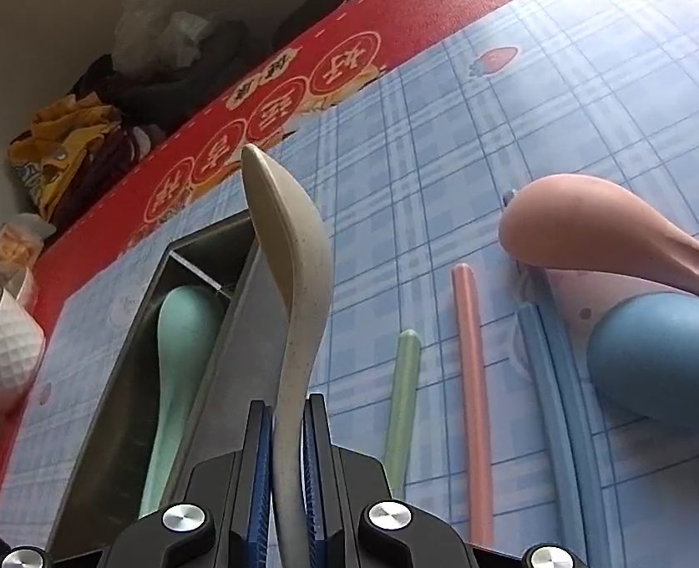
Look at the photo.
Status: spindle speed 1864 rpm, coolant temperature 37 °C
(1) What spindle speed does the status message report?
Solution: The spindle speed is 1864 rpm.
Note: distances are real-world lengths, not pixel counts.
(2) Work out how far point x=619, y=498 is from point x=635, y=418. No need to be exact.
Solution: 2 centimetres
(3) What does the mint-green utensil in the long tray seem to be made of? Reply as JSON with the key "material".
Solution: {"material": "plastic"}
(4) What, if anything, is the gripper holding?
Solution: It is holding a beige spoon by its handle.
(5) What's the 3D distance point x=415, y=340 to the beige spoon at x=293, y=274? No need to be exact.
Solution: 8 centimetres
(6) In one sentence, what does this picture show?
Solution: A gripper is at work above a table with a blue checked covering, where colourful utensils and a long grey tray are laid out.
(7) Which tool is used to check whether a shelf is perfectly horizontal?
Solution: A spirit level
